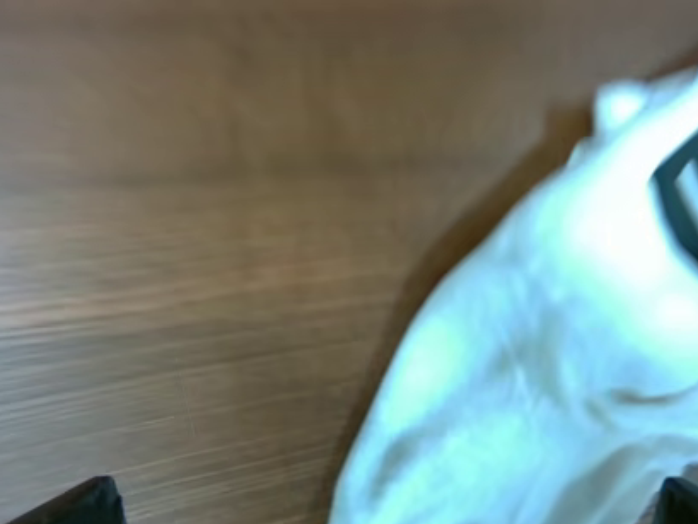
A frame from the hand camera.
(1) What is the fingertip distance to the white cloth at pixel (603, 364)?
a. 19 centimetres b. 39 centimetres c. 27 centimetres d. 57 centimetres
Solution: a
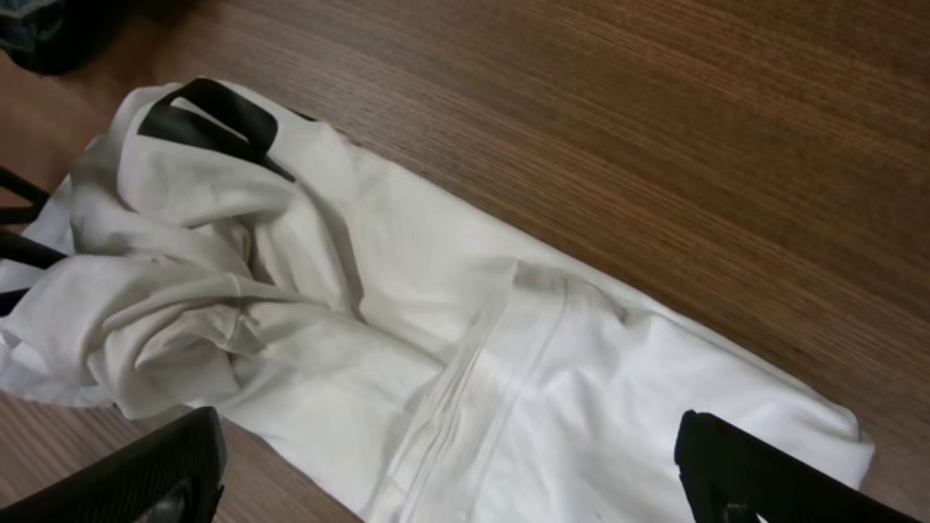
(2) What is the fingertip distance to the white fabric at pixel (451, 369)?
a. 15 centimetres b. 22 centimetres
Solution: a
